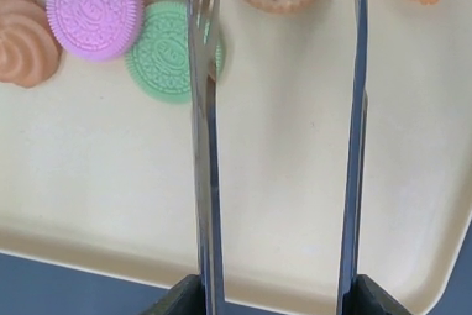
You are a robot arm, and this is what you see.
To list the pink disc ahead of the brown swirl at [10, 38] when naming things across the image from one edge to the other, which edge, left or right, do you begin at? right
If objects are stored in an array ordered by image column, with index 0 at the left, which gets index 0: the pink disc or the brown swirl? the brown swirl
